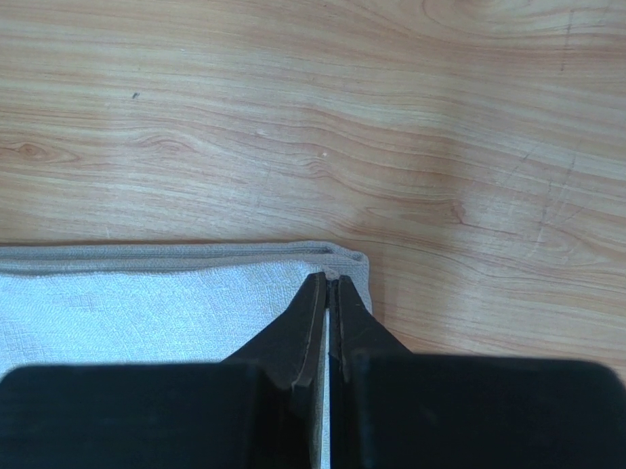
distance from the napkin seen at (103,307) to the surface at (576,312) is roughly 19.5cm
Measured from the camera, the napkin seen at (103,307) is 19.7cm away.
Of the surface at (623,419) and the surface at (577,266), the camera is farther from the surface at (577,266).
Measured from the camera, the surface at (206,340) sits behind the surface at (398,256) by 2.8cm.
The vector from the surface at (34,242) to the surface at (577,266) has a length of 22.6cm.
